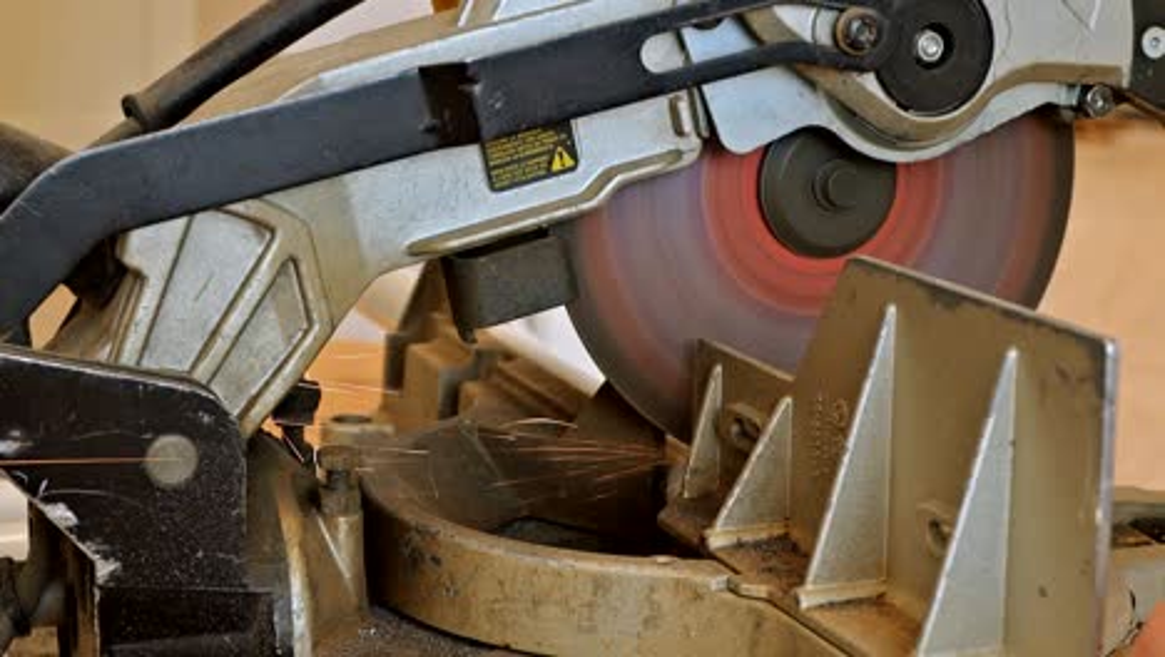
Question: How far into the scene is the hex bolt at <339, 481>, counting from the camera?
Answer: 1.29 m

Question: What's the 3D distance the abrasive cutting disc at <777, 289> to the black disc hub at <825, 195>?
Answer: 0.06 m

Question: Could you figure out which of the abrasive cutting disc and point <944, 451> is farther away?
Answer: The abrasive cutting disc

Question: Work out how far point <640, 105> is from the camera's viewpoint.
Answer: 1.27 m

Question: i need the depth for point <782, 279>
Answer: 1.37 m

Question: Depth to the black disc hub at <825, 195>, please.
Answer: 1.35 m

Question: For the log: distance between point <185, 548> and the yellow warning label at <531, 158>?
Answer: 0.24 m

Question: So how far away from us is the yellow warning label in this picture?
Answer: 1.26 m

